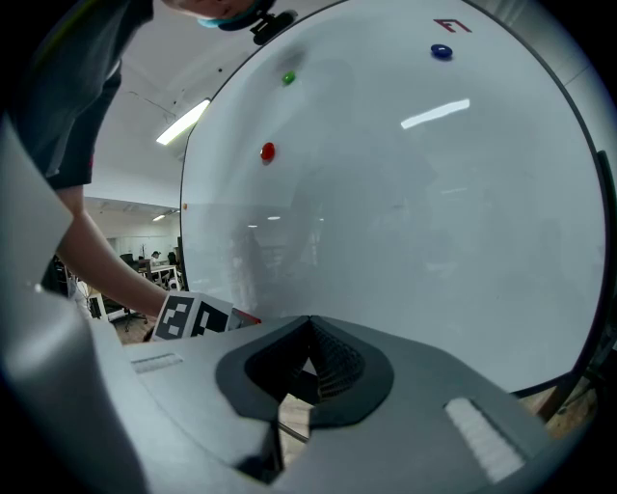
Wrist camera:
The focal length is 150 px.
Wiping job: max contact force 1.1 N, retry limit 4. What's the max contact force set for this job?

The max contact force is set to 1.1 N.

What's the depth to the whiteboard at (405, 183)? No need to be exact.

Its depth is about 126 mm.

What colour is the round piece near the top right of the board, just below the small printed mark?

Dark blue.

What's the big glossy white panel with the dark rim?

It's a whiteboard.

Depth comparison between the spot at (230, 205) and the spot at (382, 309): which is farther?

The spot at (230, 205), I'd say.

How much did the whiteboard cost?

Can't tell from the photo.

